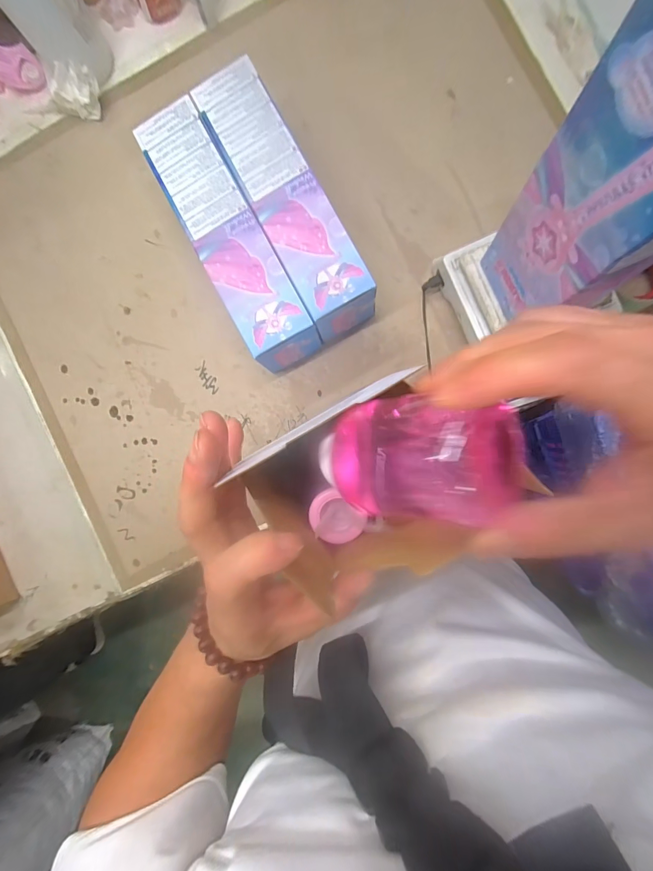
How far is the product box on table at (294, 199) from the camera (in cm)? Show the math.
Edges: (218, 72), (358, 328)
Physical size: about 40.0 cm
Size in pixels = sqrt((358 - 218)^2 + (328 - 72)^2) = 292 px
Focal length: about 380 px
Depth = focal length * physical size / size in pixels = 380 * 40.0 / 292 = 52.1 cm
